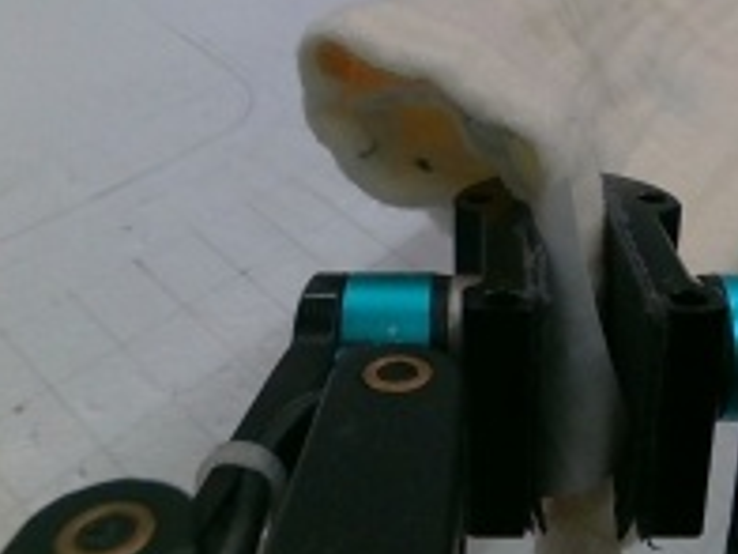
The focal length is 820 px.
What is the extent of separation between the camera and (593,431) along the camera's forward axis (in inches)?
3.31

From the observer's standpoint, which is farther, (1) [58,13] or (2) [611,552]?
(1) [58,13]

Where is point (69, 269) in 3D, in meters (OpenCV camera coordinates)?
(-0.083, -0.003, 0.242)

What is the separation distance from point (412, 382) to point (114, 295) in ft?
0.592

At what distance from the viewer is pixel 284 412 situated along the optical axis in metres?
0.077

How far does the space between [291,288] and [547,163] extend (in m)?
0.157

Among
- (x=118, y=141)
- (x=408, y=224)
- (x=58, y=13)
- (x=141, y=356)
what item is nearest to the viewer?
(x=141, y=356)

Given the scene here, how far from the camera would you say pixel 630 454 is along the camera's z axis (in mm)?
82

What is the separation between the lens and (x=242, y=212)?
26.3 cm

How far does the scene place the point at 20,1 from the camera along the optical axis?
0.346 m

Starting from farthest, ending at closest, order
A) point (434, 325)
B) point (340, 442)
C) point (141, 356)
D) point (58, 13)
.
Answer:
point (58, 13), point (141, 356), point (434, 325), point (340, 442)

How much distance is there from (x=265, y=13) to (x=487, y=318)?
306 mm

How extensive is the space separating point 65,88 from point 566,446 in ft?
0.882

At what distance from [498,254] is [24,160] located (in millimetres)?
229

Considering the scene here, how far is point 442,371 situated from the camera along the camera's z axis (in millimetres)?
72

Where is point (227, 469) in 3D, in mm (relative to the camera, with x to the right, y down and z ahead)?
(-11, 15, 69)

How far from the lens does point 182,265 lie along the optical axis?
0.245m

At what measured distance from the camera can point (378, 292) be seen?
88 mm

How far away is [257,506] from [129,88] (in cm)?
26.7

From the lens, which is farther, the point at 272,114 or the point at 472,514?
the point at 272,114

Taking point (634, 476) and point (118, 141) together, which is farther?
point (118, 141)

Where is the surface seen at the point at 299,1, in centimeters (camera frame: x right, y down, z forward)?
(-3.1, -12.4, 36.3)

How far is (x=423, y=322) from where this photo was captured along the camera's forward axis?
8.5 centimetres
